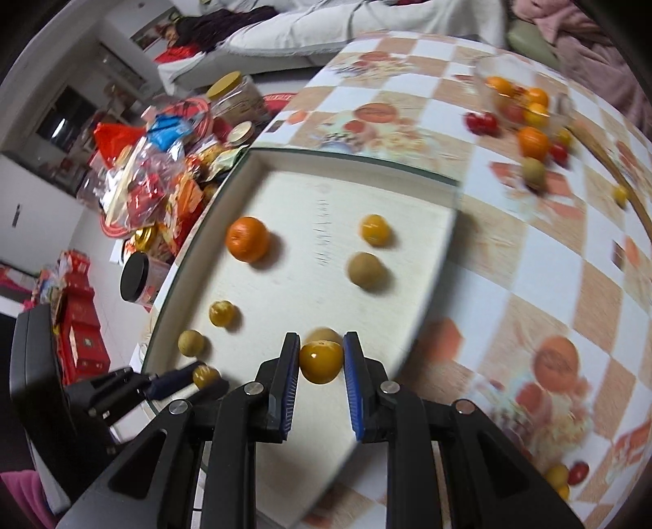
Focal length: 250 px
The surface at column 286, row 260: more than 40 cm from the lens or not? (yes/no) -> No.
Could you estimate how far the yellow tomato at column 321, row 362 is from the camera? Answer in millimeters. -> I'd estimate 111 mm.
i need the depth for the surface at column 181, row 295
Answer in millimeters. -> 225 mm from the camera.
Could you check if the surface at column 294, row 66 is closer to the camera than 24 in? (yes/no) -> No.
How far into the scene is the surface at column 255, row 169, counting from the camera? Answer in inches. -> It's roughly 9.9 in from the lens.
